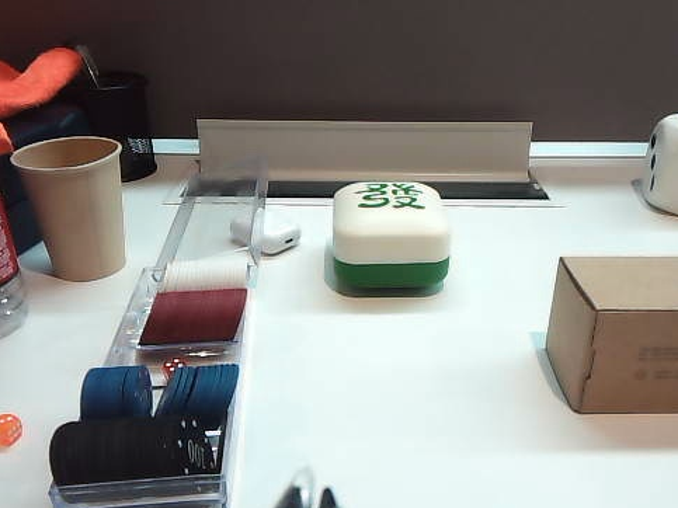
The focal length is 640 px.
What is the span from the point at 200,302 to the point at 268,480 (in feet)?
0.424

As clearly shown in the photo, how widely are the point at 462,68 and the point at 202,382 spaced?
1.661 ft

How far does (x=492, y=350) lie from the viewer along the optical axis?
0.409 meters

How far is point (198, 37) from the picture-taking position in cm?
70.0

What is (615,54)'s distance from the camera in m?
0.689

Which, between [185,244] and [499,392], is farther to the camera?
[185,244]

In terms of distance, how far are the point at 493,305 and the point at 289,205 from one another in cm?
25.3

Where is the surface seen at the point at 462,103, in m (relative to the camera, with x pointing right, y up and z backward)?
(0.141, 0.172, -0.722)

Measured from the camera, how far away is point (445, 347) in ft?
1.351

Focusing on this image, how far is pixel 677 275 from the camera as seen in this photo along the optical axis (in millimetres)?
357

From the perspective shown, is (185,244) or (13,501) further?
(185,244)

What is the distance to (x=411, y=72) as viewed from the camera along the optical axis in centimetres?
70.8

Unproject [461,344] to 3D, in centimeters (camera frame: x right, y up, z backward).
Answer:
(8.0, -6.0, -41.5)

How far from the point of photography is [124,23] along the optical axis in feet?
2.287

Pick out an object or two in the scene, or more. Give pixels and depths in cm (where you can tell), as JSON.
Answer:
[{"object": "white table", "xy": [470, 483], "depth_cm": 31.1}, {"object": "white-and-green case", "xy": [389, 236], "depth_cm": 44.6}, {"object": "clear tray", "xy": [163, 343]}]

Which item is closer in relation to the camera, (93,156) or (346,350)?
(346,350)

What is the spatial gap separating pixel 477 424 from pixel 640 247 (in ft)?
0.930

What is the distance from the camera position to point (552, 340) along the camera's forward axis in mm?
389
